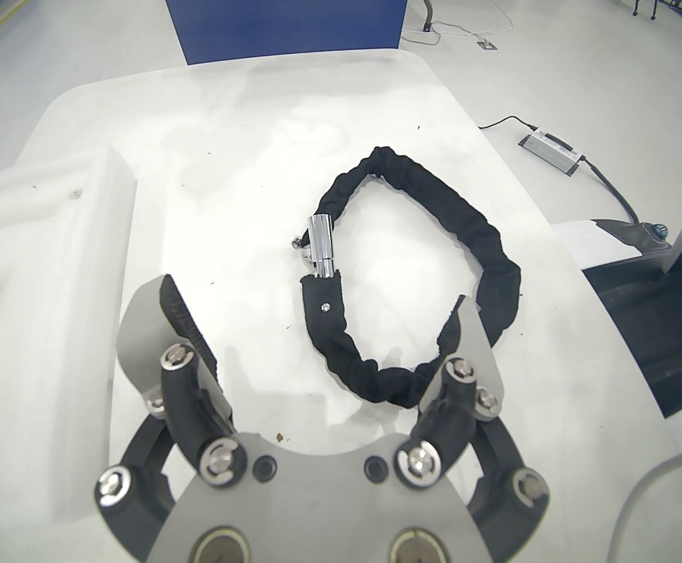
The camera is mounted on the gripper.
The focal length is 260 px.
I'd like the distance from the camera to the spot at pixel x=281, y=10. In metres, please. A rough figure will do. 0.39 metres.
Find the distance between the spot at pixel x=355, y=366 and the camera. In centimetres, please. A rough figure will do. 17 centimetres.
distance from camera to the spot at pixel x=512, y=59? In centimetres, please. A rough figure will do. 178 centimetres.
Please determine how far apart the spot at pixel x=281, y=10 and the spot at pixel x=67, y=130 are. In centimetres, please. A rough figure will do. 37 centimetres.
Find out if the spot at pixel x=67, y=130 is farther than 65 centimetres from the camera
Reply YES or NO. NO.
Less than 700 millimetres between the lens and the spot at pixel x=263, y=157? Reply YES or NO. YES.
